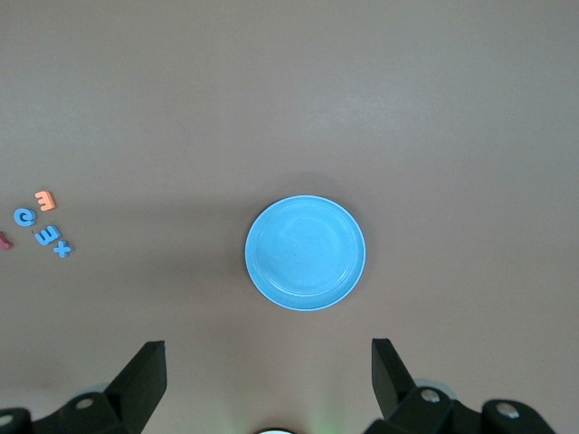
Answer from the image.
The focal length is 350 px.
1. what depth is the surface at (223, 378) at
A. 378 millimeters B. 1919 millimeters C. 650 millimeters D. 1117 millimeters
C
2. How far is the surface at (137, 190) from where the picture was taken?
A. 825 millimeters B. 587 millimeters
B
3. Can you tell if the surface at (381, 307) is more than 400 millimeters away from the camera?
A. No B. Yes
B
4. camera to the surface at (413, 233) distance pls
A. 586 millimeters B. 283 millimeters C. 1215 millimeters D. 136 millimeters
A
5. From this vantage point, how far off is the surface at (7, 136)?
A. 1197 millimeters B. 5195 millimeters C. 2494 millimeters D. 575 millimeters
D
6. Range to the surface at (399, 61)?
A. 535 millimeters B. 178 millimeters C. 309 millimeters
A
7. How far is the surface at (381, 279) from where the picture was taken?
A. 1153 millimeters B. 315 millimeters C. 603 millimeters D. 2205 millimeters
C
